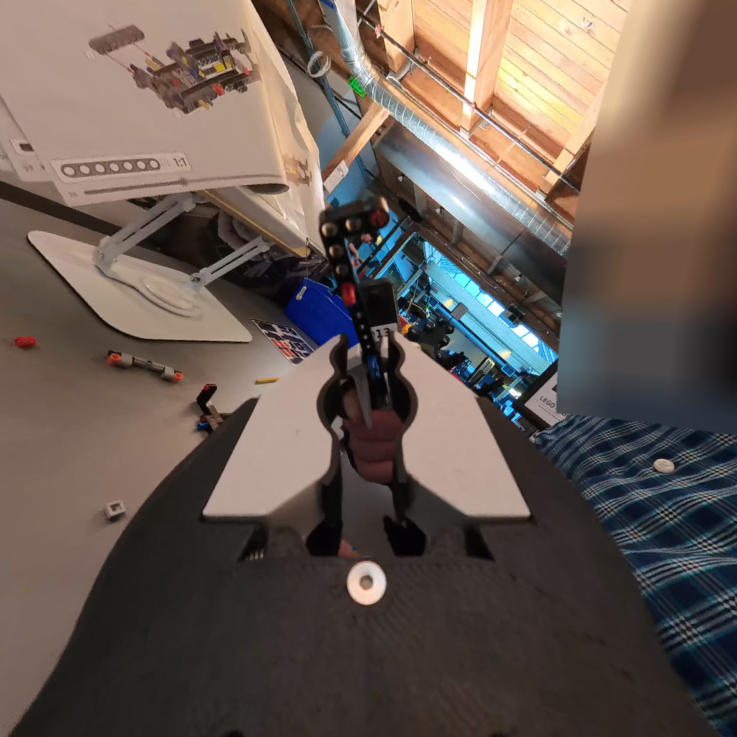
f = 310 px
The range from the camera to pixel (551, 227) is 3.54m.
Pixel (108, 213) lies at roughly 0.49m from the camera.
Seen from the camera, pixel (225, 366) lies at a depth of 0.39m.
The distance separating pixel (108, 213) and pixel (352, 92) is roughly 6.16m.
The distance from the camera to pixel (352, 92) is 4.99m.
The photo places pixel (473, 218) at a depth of 4.25m.
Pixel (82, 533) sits 0.16m from the camera.
